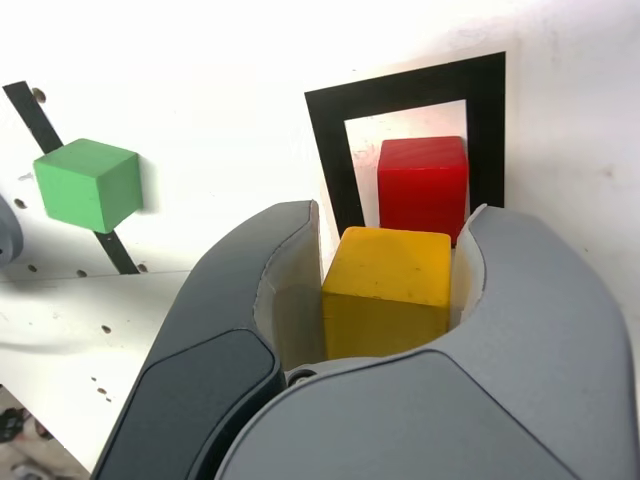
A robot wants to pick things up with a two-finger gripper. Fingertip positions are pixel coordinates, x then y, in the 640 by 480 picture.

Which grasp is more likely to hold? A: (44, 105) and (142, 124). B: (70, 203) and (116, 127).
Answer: B

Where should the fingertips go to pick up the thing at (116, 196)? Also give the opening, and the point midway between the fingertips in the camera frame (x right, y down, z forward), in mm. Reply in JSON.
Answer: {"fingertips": [[54, 146], [147, 170]], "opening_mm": 64, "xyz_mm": [-136, -52, 243]}

